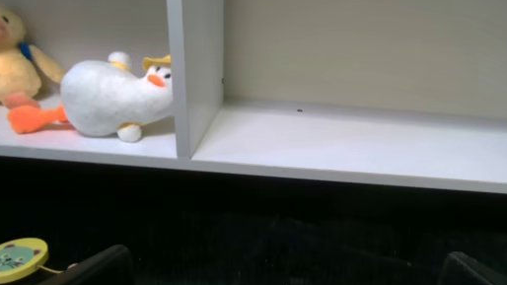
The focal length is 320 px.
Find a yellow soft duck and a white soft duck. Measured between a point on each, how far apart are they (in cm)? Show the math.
Yellow soft duck: pixel (7, 81), depth ≈ 41.4 cm
White soft duck: pixel (114, 102), depth ≈ 34.8 cm
Offset in the image plane ≈ 18.0 cm
Depth offset = 41.4 − 34.8 = 6.6 cm
Distance = √(offset in the image plane² + depth offset²) = √(18.0² + 6.6²) = 19.2 cm
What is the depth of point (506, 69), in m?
0.488
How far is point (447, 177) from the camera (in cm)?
35.2
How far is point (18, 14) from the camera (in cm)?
45.5
